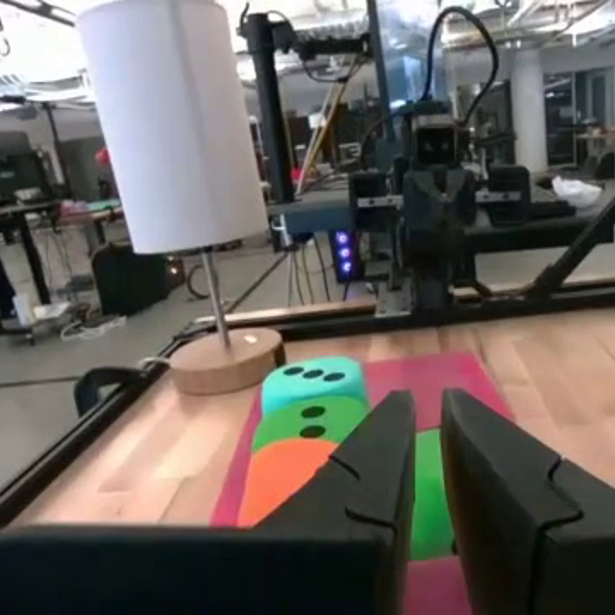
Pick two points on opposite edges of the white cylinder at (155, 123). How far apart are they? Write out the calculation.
Physical size ~ 14.3 cm
Opposite edges: (105, 134), (243, 106)
Size in pixels = sqrt((243 - 105)**2 + (134 - 106)**2) = 141 px
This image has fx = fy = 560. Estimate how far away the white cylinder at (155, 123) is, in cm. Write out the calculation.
Depth = focal length * physical size / size in pixels = 560 * 14.3 / 141 = 56.8 cm
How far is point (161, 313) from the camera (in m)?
4.439
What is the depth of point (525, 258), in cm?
115.8
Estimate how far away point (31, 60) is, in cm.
468.9
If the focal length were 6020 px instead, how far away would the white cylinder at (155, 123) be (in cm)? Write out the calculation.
Depth = focal length * physical size / size in pixels = 6020 * 14.3 / 141 = 610.5 cm
